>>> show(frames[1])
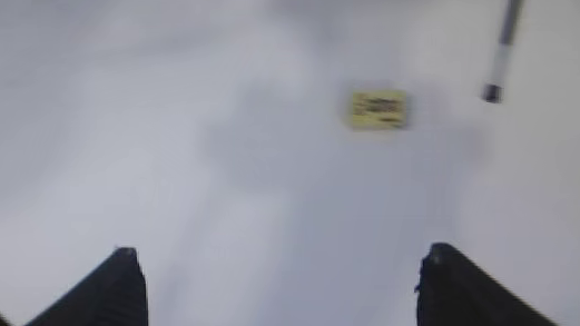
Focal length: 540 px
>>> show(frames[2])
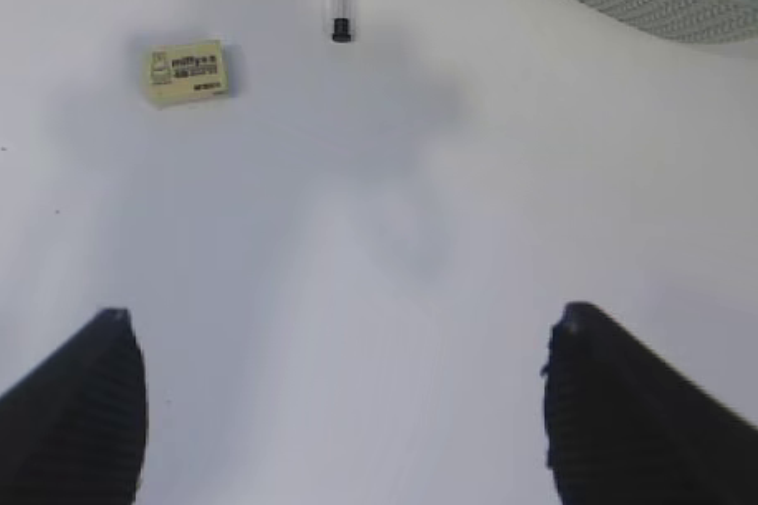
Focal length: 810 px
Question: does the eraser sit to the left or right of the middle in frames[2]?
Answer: left

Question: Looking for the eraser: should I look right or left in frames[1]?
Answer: right

